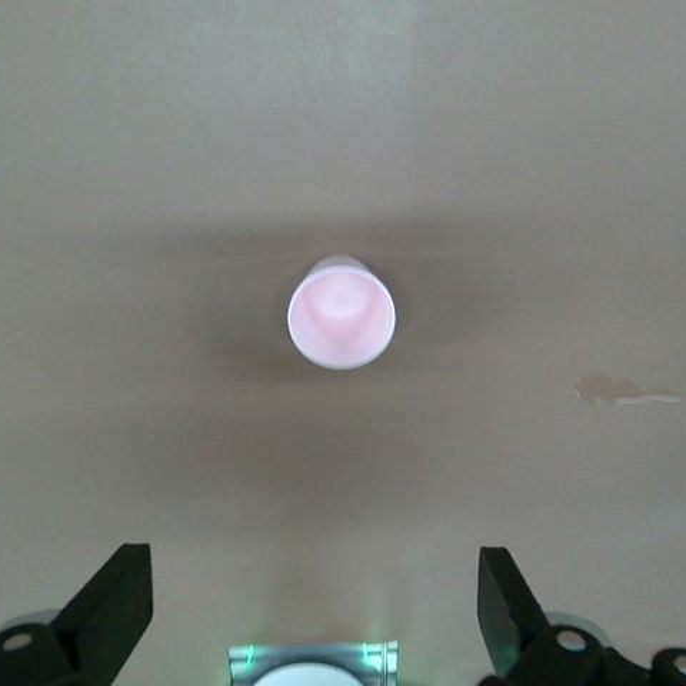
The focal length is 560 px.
Suppose I flip the picture like a mirror. Where does the pink cup land relative to the pale stain: right or left?

Right.

Suppose the pale stain gets flicked horizontally so it crosses the whole picture before leaving. Does it go left or right?

Left.

